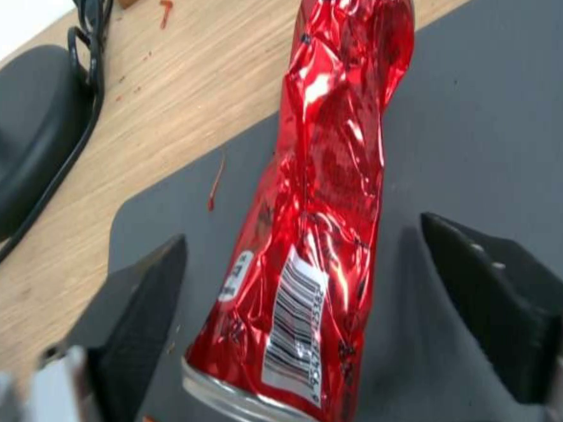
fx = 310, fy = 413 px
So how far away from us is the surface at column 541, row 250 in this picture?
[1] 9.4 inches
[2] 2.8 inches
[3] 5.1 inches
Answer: 3
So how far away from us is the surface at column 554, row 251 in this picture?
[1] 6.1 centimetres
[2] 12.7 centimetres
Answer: 2
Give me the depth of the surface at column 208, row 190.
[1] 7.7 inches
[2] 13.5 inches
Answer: 1
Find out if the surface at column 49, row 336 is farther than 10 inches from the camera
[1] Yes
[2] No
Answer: 2
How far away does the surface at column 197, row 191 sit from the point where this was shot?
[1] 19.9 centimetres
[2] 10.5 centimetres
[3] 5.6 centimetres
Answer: 1
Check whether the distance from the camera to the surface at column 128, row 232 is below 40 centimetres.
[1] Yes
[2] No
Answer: 1
